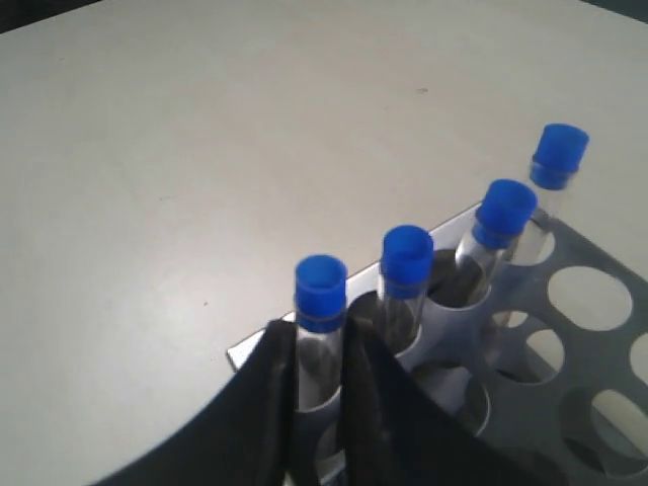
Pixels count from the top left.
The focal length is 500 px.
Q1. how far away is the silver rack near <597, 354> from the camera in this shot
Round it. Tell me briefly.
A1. It's roughly 13 cm from the lens.

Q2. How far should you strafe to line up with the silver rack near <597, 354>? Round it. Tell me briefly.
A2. Maybe 7 cm to the right.

